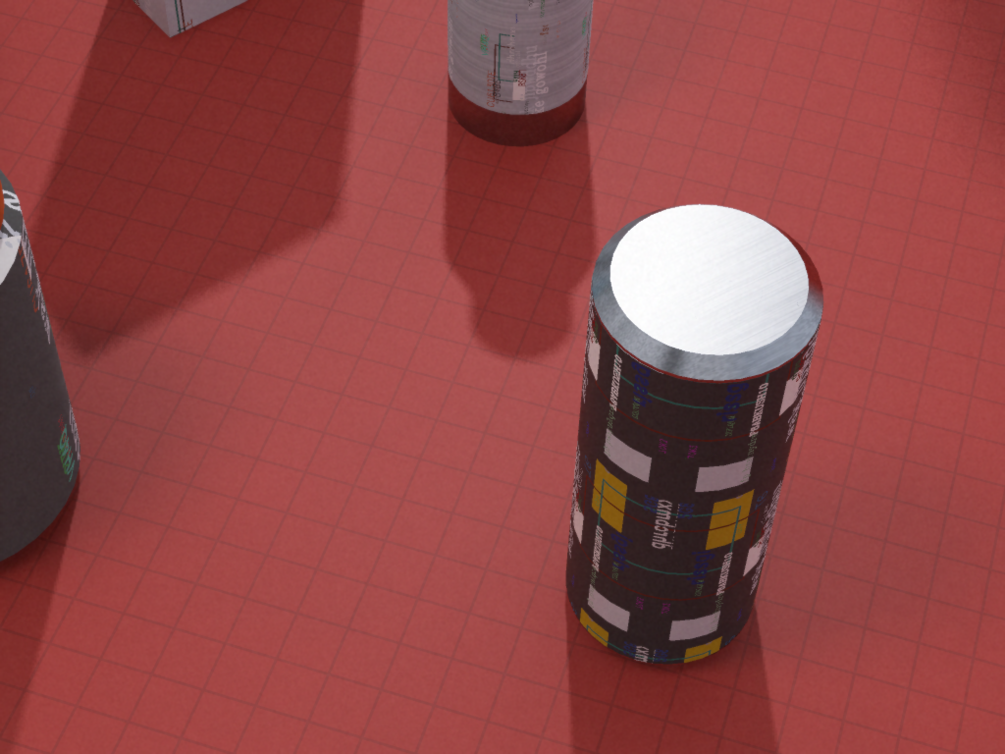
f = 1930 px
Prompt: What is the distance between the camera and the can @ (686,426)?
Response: about 43.9cm

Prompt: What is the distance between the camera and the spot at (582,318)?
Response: about 60.4cm

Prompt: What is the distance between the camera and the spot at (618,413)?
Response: about 44.8cm

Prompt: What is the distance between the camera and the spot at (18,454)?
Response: about 51.4cm

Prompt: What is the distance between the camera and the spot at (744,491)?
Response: about 46.4cm

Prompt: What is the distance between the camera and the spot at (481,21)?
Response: about 61.1cm

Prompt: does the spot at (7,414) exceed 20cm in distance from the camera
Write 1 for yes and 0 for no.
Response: 1

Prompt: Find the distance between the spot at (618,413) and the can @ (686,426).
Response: about 1.8cm

